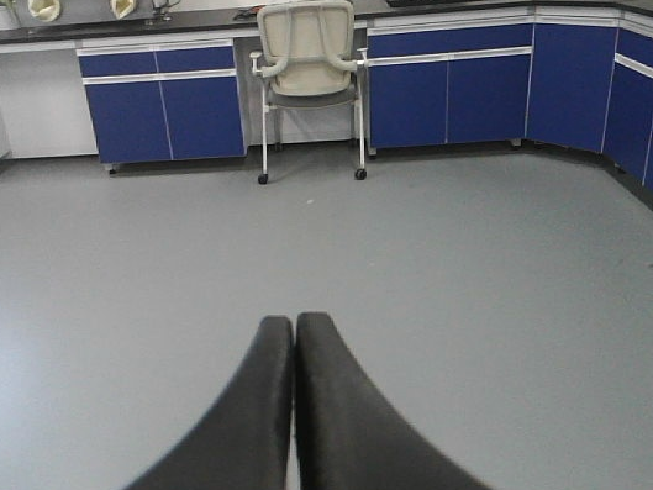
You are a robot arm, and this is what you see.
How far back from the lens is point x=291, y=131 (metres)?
3.438 m or so.
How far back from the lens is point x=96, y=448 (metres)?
1.467 m or so.
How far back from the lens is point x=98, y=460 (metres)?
1.431 m or so.
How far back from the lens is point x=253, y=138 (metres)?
3.427 m or so.
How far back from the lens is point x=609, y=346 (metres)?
1.717 m or so.
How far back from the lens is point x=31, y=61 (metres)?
3.199 m or so.
